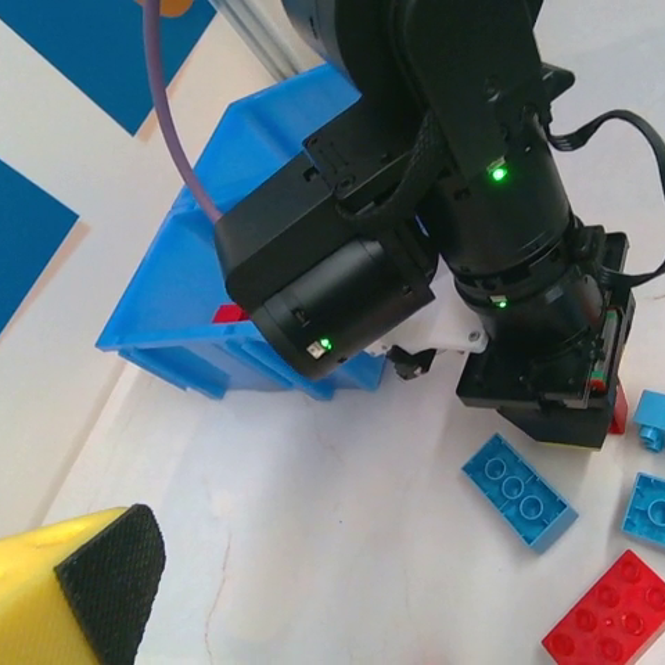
Question: Need to align with the red lego seen at [631, 606]: what's my horizontal and vertical correction in inches?
Answer: Right by 3.9 in, then down by 6.1 in.

Question: Does the light blue lego seen at [529, 504] appear on the left or right relative to the tool tip?
Answer: Right.

Question: Measured only along the gripper's pointing direction, how far away from the fingertips is the red lego seen at [631, 606] in inches?
Answer: 4.1 in.

